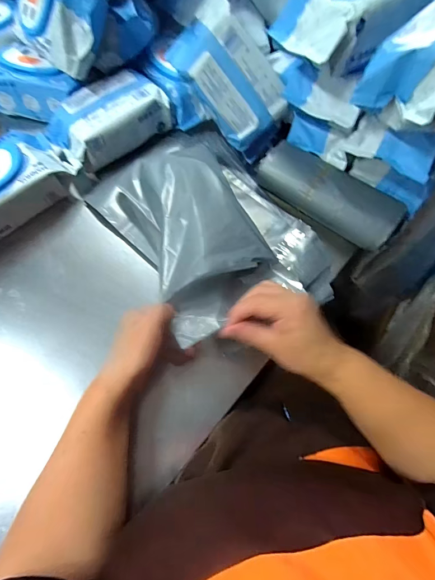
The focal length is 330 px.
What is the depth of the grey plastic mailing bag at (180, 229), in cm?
43.3
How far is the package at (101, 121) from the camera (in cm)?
51.2
